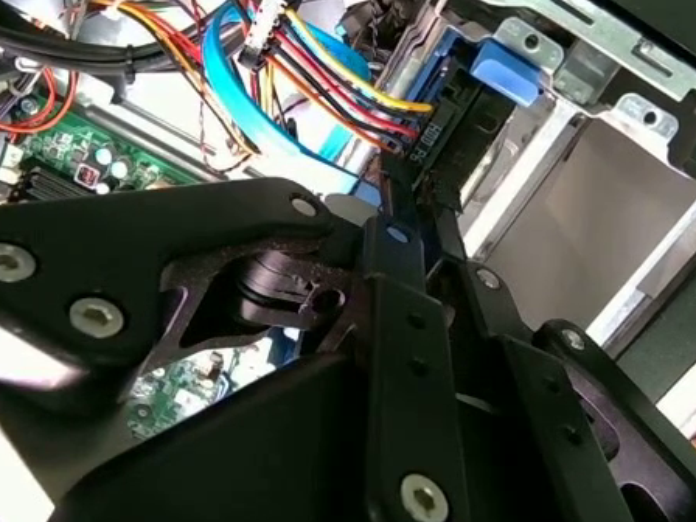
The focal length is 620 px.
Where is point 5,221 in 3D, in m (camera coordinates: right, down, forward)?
(-0.041, -0.005, 0.075)

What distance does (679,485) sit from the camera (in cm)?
9.1

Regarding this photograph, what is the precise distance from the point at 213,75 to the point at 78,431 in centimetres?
11.2

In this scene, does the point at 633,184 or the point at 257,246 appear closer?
the point at 257,246

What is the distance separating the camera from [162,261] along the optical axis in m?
0.081

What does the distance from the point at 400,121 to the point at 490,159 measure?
2.9 centimetres

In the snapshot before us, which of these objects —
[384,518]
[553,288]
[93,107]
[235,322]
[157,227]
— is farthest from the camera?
[93,107]

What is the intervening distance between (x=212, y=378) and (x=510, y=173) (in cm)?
26.2

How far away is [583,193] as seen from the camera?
0.264 meters

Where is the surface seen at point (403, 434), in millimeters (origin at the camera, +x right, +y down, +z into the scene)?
(6, 20, 72)

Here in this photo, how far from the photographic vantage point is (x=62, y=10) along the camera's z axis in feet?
0.808

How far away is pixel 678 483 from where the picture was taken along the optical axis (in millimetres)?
92

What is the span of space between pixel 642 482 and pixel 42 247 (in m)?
0.094

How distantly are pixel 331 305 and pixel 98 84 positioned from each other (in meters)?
0.246

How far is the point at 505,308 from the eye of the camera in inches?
4.75

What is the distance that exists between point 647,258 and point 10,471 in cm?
15.1

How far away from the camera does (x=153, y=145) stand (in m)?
0.321

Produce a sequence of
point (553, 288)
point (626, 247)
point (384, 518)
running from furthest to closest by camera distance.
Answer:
1. point (553, 288)
2. point (626, 247)
3. point (384, 518)

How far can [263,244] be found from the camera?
10.2 cm

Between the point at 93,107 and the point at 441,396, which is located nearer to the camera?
the point at 441,396

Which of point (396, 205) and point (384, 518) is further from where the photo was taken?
point (396, 205)

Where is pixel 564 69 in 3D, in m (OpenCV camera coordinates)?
(0.055, -0.049, 0.152)

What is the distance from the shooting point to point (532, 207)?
0.316 metres
